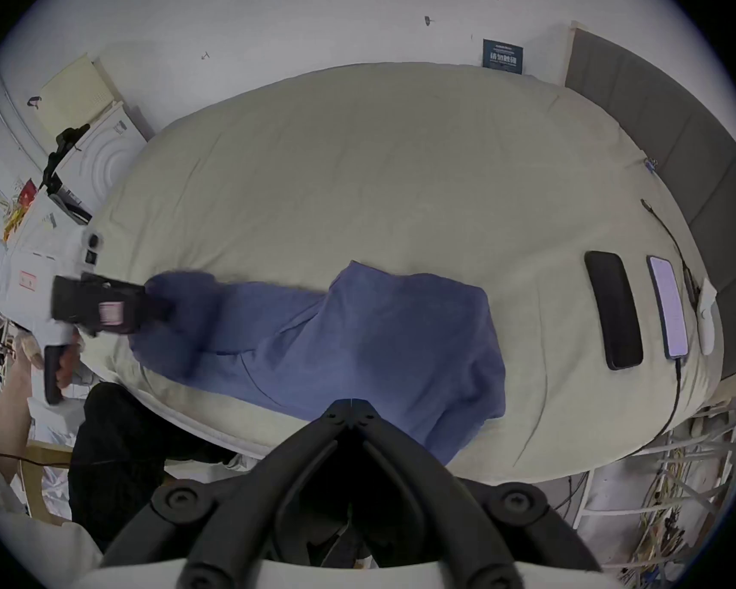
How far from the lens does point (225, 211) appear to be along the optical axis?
33.8cm

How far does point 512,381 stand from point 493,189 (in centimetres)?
24.4

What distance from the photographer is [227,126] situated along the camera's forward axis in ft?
1.721

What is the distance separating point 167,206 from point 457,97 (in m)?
0.702

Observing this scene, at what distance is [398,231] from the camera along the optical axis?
0.276 meters

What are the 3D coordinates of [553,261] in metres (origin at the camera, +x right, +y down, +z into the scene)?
(0.222, -0.038, 0.236)

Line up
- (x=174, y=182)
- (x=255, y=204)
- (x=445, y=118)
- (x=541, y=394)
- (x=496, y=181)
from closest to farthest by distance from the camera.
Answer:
(x=541, y=394)
(x=496, y=181)
(x=255, y=204)
(x=445, y=118)
(x=174, y=182)

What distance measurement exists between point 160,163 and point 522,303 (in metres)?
1.011

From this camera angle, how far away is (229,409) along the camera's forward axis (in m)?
0.224

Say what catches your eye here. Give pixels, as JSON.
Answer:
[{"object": "blue shirt", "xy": [342, 339]}]

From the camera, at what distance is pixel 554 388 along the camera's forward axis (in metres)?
0.186

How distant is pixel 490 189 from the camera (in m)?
0.287

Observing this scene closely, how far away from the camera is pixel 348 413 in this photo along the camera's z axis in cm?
8.8

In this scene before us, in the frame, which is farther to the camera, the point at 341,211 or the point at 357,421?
the point at 341,211

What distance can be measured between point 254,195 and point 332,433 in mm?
378

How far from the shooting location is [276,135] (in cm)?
42.1

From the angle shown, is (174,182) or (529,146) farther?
(174,182)

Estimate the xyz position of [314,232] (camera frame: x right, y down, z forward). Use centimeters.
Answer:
(-6.7, -7.8, 29.2)
